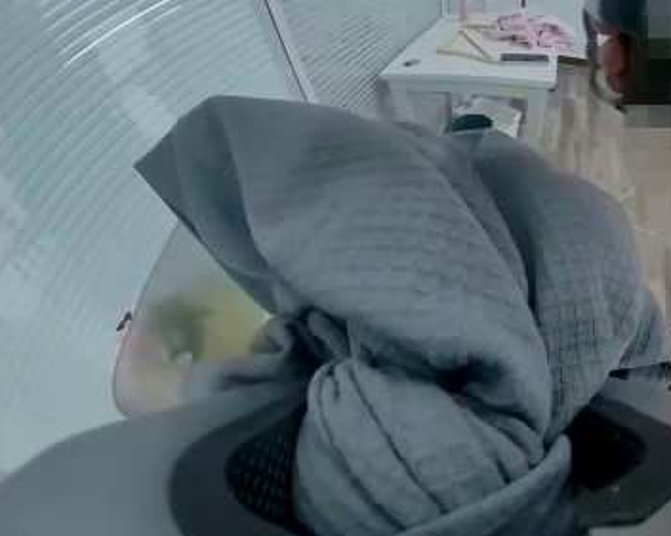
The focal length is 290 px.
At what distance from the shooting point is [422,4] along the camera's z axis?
93.2 cm

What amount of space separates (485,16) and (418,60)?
0.60m

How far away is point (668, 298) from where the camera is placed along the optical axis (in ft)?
2.19

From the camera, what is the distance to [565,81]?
58.68 inches

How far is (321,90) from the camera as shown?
771 millimetres

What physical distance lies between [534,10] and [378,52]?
63.3cm

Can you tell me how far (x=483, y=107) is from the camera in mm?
1363

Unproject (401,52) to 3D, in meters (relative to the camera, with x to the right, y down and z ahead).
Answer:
(0.213, -0.875, 0.964)

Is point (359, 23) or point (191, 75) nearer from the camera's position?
point (191, 75)

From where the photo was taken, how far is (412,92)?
922mm

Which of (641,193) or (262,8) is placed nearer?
(262,8)

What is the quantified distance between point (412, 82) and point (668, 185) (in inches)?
59.43

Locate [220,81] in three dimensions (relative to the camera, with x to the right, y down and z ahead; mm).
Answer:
(-272, -384, 563)

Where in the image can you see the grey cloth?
(418, 254)

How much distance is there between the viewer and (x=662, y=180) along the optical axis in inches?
33.18

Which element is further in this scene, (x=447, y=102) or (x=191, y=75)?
(x=447, y=102)

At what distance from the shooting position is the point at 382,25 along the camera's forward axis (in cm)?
82.9

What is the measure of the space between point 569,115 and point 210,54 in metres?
2.05
